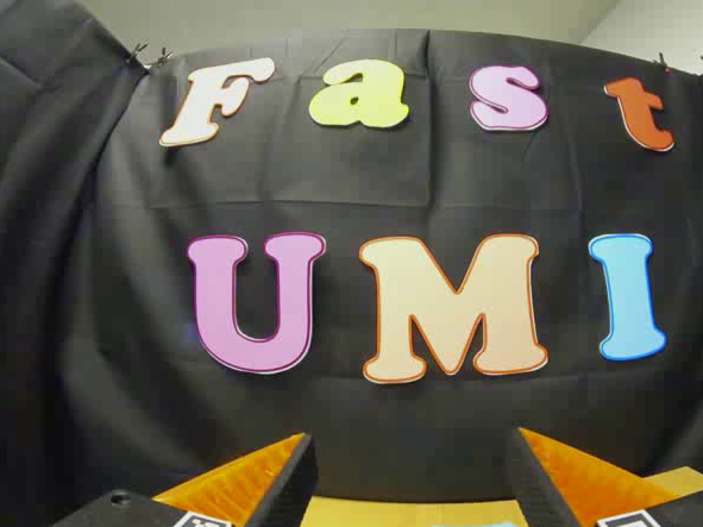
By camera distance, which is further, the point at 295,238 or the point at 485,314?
the point at 295,238

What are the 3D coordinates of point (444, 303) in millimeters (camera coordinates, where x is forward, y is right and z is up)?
(657, 164, -82)

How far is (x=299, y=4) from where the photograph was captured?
1.79 metres

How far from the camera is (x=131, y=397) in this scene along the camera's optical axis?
0.72m

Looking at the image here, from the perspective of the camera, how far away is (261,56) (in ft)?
3.39

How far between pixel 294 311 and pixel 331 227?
0.644ft

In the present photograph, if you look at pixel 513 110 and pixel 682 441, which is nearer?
pixel 682 441

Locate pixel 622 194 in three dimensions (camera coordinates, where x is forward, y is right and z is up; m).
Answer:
(0.640, 0.563, 0.173)

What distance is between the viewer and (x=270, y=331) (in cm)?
71.1

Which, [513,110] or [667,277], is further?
[513,110]

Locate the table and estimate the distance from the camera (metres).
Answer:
(370, 521), 0.538 metres

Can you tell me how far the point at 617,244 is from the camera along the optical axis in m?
0.61

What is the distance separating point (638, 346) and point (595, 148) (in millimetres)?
503

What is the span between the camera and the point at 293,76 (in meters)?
0.95

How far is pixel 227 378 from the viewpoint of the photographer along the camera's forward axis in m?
0.70

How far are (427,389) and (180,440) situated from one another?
1.824 feet

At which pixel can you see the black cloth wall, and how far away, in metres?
[416,196], 0.742 metres

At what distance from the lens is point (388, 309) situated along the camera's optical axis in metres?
0.67

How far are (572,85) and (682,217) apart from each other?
0.48 m
